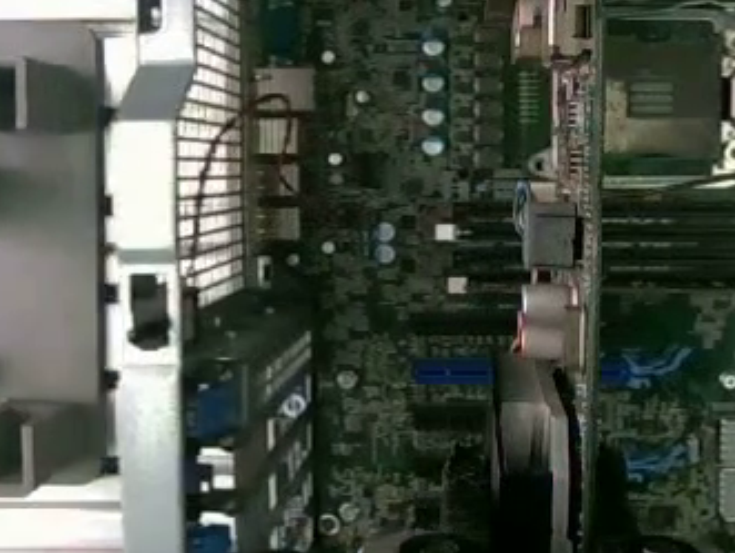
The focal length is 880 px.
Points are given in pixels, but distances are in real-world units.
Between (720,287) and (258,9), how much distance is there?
223 mm

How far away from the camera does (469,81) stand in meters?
0.36

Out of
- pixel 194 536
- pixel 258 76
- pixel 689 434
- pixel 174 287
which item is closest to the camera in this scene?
pixel 174 287

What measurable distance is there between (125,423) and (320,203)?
0.16 metres

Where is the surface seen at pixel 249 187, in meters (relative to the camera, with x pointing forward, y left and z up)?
(0.350, 0.045, 0.035)

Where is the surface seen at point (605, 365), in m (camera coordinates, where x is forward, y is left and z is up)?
(0.363, -0.100, -0.038)

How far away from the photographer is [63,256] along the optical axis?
0.41 meters

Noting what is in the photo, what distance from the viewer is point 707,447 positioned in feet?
1.20

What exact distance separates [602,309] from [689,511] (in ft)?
0.32

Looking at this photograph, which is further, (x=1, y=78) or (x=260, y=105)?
(x=1, y=78)

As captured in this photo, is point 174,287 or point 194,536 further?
point 194,536

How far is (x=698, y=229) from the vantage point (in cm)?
35.4

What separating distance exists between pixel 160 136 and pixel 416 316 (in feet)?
0.57

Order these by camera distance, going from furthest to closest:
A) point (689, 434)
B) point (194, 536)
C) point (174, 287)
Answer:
point (689, 434) → point (194, 536) → point (174, 287)

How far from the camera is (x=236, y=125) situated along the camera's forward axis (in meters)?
0.34

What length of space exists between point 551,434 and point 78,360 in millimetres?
325

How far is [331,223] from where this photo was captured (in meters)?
0.38

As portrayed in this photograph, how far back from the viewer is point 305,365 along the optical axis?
362mm

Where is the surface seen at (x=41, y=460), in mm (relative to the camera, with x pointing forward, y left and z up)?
(389, 133, -76)

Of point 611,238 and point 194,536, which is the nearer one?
point 194,536

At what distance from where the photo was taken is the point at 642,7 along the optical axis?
0.35 m

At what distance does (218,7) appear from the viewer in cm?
30.8

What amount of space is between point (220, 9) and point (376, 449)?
194 mm
